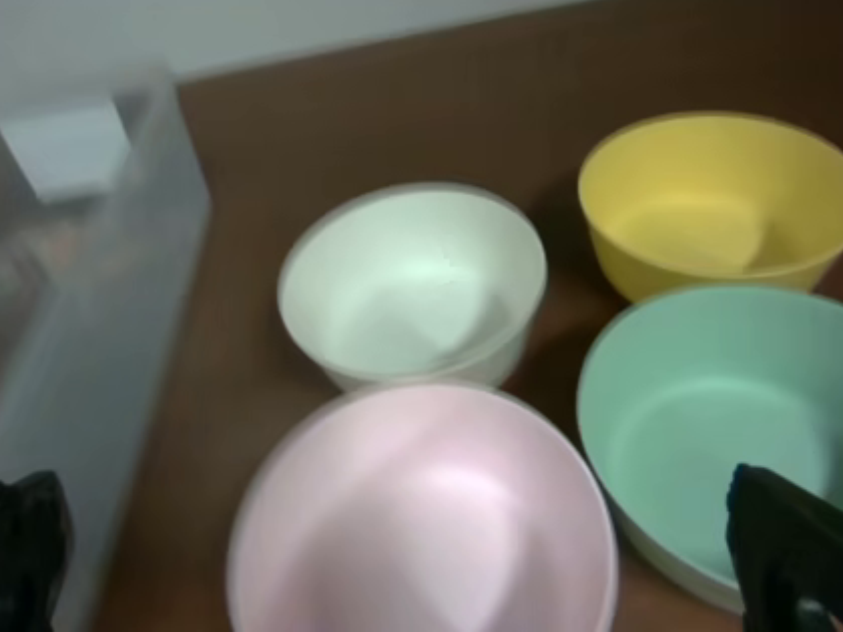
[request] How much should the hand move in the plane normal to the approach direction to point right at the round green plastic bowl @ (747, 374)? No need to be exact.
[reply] 15 cm to the right, 8 cm down
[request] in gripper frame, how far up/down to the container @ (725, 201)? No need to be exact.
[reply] 4 cm down
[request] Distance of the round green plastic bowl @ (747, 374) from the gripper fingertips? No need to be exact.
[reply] 23 cm
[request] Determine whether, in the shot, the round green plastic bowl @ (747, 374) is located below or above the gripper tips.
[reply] above
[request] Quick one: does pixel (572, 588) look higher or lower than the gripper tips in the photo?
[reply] lower
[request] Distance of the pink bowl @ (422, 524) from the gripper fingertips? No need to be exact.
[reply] 17 cm
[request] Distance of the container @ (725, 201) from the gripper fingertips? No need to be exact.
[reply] 32 cm
